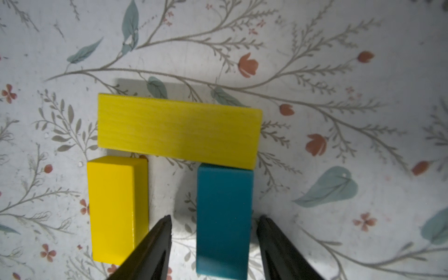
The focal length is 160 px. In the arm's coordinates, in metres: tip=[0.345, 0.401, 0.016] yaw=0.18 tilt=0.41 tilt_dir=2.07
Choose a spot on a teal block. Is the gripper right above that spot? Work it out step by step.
Teal block: at (224, 218)
Where the gripper would land: (218, 226)
Gap right in the image: about 0.004 m
Gap up in the image: about 0.010 m
Image right, in the arm's axes = (cos(yaw), sin(yaw)) = (cos(0.18), sin(0.18)) = (0.984, 0.179)
Image up, in the arm's axes = (-sin(yaw), cos(yaw)) = (-0.179, 0.984)
Move = gap right * image right + gap up * image up = 0.004 * (0.984, 0.179) + 0.010 * (-0.179, 0.984) = (0.002, 0.011) m
Goal = tip + move = (0.345, 0.401) + (0.002, 0.011) = (0.347, 0.412) m
Distance to move = sqrt(0.002^2 + 0.011^2) = 0.011 m
Lined up (within 0.02 m)? 0.011 < 0.02, so yes
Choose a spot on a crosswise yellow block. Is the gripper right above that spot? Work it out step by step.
Crosswise yellow block: at (179, 128)
Where the gripper would land: (218, 226)
Gap right in the image: about -0.019 m
Gap up in the image: about 0.055 m
Image right, in the arm's axes = (cos(yaw), sin(yaw)) = (cos(0.18), sin(0.18)) = (0.984, 0.179)
Image up, in the arm's axes = (-sin(yaw), cos(yaw)) = (-0.179, 0.984)
Move = gap right * image right + gap up * image up = -0.019 * (0.984, 0.179) + 0.055 * (-0.179, 0.984) = (-0.029, 0.051) m
Goal = tip + move = (0.345, 0.401) + (-0.029, 0.051) = (0.316, 0.452) m
Distance to move = sqrt((-0.029)^2 + 0.051^2) = 0.059 m
Lined up (within 0.02 m)? 0.059 >= 0.02, so no
